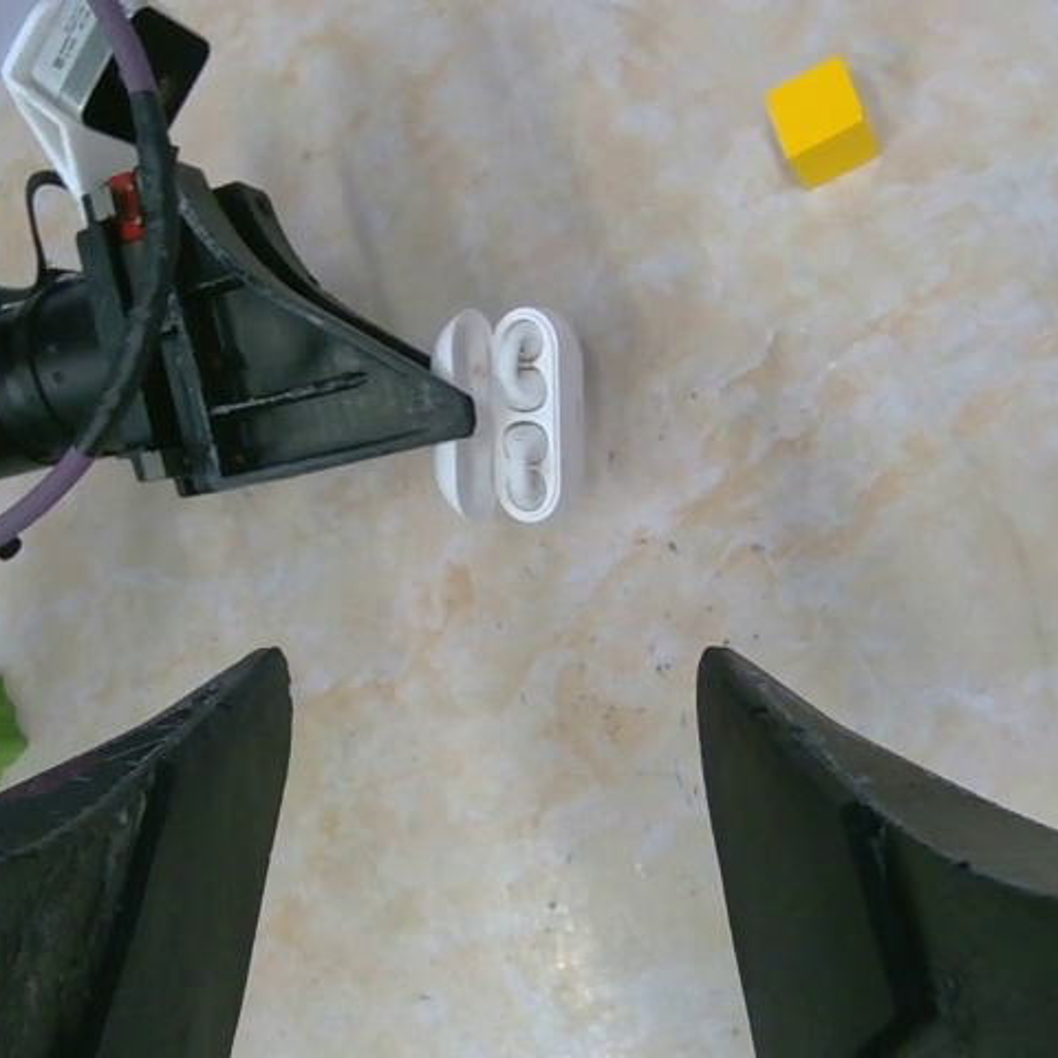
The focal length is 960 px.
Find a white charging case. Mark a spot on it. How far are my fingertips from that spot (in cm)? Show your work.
Where the fingertips would meet: at (492, 667), depth ≈ 14.9 cm
White charging case: at (508, 468), depth ≈ 30.4 cm
Forward = object depth - fingertip depth = 30.4 - 14.9 = 15.5 cm
Right of the fingertips ≈ 0.1 cm
Down from the fingertips ≈ -4.2 cm
Total distance = √(forward² + right² + down²) = √(15.5² + 0.1² + (-4.2)²) = 16.1 cm
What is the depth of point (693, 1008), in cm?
30.6
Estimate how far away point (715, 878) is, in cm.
30.8
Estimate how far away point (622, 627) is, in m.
0.334
